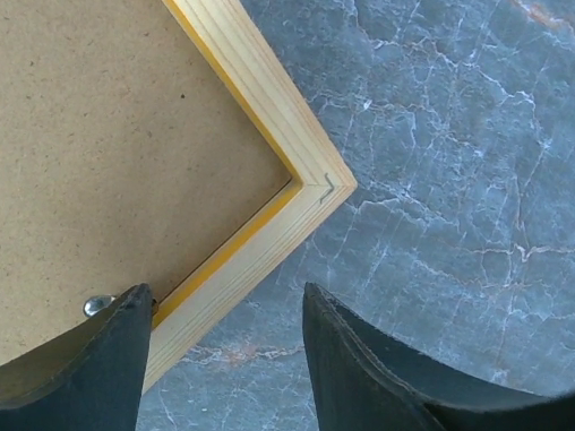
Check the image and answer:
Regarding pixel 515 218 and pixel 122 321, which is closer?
pixel 122 321

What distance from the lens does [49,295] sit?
14.4 centimetres

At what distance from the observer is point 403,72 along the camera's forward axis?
0.610 ft

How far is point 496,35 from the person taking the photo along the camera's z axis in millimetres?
201

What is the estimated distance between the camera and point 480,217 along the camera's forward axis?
227 millimetres

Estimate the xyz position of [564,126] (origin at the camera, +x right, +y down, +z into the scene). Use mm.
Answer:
(122, -40, 235)

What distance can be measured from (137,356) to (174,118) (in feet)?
0.237

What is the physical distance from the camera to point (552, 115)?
0.754 ft

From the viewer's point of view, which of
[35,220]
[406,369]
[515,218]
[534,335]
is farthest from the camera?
[534,335]

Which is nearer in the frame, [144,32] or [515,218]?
[144,32]

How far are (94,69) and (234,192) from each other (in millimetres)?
59

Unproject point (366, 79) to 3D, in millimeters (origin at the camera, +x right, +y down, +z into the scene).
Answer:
(27, -48, 179)

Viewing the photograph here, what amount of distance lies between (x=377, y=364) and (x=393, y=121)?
0.123 metres

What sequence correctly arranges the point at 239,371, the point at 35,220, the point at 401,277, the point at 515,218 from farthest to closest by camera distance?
the point at 515,218 > the point at 401,277 > the point at 239,371 > the point at 35,220

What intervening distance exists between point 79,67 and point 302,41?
0.235 ft

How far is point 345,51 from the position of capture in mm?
172

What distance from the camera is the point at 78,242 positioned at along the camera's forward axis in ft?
0.475

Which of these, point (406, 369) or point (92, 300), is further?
point (92, 300)

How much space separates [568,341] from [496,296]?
76 millimetres

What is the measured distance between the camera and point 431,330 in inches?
9.22

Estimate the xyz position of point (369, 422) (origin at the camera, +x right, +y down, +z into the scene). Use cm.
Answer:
(1.3, 3.4, 8.0)

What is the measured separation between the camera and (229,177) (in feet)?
0.537

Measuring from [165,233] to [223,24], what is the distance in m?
0.067
